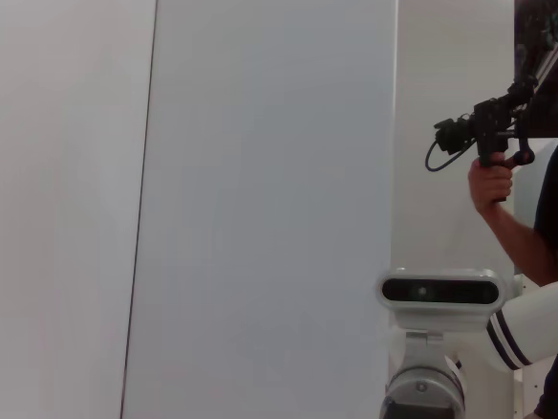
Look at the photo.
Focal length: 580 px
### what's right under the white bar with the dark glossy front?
a grey mount or joint

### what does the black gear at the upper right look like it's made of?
metal and plastic

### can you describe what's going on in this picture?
most of the view is filled with plain, pale upright panels. on the right, someone's arm reaches in holding a black device by its grip. below that there's a white and grey piece of robotic equipment with a dark glossy strip on its front.

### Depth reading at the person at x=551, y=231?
Looks like 102.3 cm.

